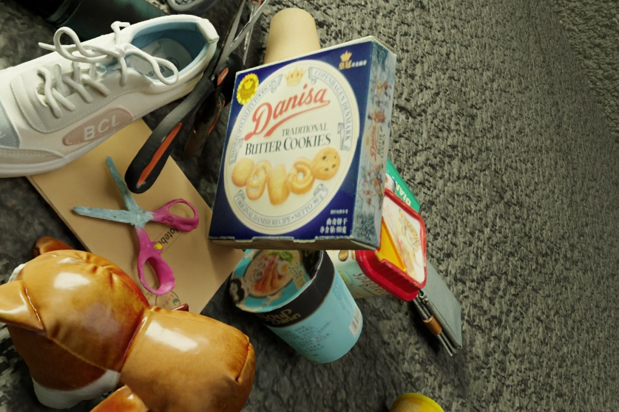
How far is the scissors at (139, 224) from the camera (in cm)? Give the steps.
Opposite edges: (72, 210), (175, 278)
Real size parallel to the image plane ≈ 10.9 cm
Size in pixels = √((175 − 72)² + (278 − 210)²) = 123 px
Focal length ≈ 680 px
Distance from the camera = focal length × real size ÷ size in pixels = 680 × 10.9 ÷ 123 = 60.3 cm
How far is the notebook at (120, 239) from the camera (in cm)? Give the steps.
Opposite edges: (82, 155), (203, 310)
Real size parallel to the image plane ≈ 17.9 cm
Size in pixels = √((203 − 82)² + (310 − 155)²) = 197 px
Distance from the camera = focal length × real size ÷ size in pixels = 680 × 17.9 ÷ 197 = 61.8 cm
